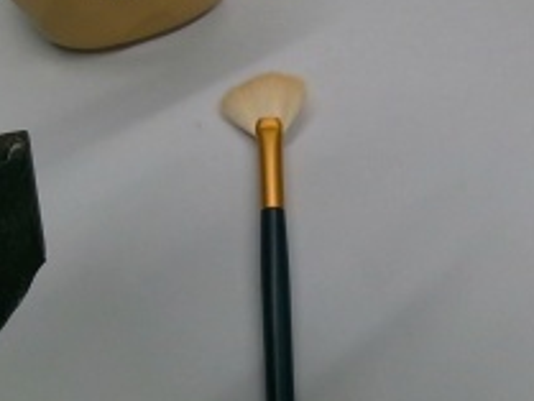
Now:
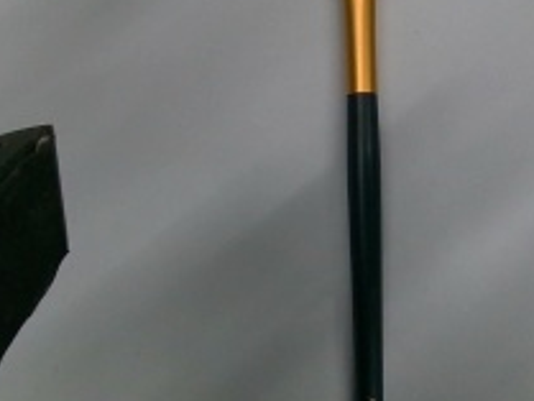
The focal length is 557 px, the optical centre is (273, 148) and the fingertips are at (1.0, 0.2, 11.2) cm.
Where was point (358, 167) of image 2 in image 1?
[271, 256]
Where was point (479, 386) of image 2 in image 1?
out of view
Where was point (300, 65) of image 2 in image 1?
[223, 191]
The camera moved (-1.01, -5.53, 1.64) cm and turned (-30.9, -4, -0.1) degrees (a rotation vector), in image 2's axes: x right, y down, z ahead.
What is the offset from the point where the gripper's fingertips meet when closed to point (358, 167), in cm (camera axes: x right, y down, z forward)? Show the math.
In image 1: (271, 256)
Lens distortion: small
With the camera's turn undone = (271, 256) rotated by (30.9, 4, 0.1) degrees = (312, -54)
Disparity in y = -54 − 167 = -221 px
Pixels from centre = -54 − 148 = -202 px
Depth = (focal length × move down − pixels from centre × move ahead) / disparity = (557 × (-5.53) − (-202) × 1.64) / (-221) = (-3080.21 − (-331.28)) / (-221) = -2748.93 / (-221) = 12.4 cm
Right of the camera = (x − centre x) × depth / focal length = (358 − 273) × 12.4 / 557 = 1.9 cm
Down from the camera = (y − centre y) × depth / focal length = (167 − 148) × 12.4 / 557 = 0.4 cm
Offset = (right, down, depth) − fingertips = (1.9, 0.4, 12.4) − (1.0, 0.2, 11.2) = (0.9, 0.2, 1.2) cm
Between the fingers? maybe
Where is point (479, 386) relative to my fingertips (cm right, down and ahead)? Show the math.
In image 1: out of view, so can't triangulate
Depth ≈ 12.9 cm
Right of the camera = (x − centre x) × depth / focal length = (479 − 273) × 12.9 / 557 = 4.8 cm
Down from the camera = (y − centre y) × depth / focal length = (386 − 148) × 12.9 / 557 = 5.5 cm
Offset = (right, down, depth) − fingertips = (4.8, 5.5, 12.9) − (1.0, 0.2, 11.2) = (3.8, 5.3, 1.7) cm
Between the fingers? no
